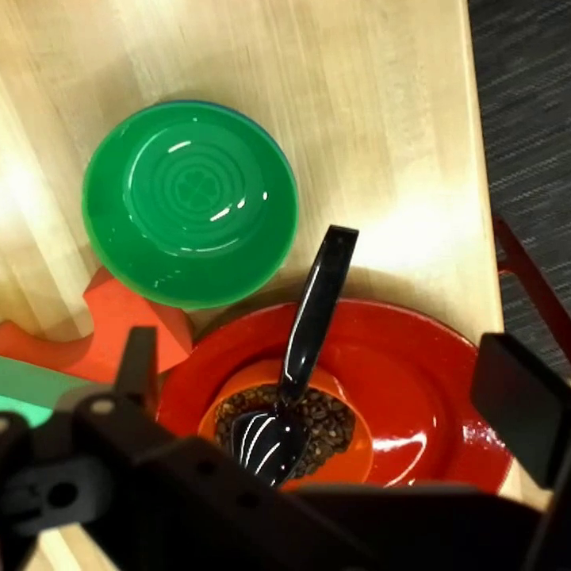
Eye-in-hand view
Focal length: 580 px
**the green bowl @ 189,201, width
I need it in centimetres. Answer in a sentence.**
Measured across, the green bowl @ 189,201 comes to 11.9 centimetres.

**Estimate the camera's range to the orange bowl @ 347,466. I need it in centimetres. Answer in a sentence.**
From where the picture was taken, the orange bowl @ 347,466 is about 41.2 centimetres away.

**Give me the range from the camera to the black spoon. I need it in centimetres. Answer in a sentence.**
Measured from the camera, the black spoon is 40.0 centimetres away.

**Guess how far the green bowl @ 189,201 is from the lens. I need it in centimetres. Answer in a sentence.**
The camera's distance to the green bowl @ 189,201 comes out to 35.8 centimetres.

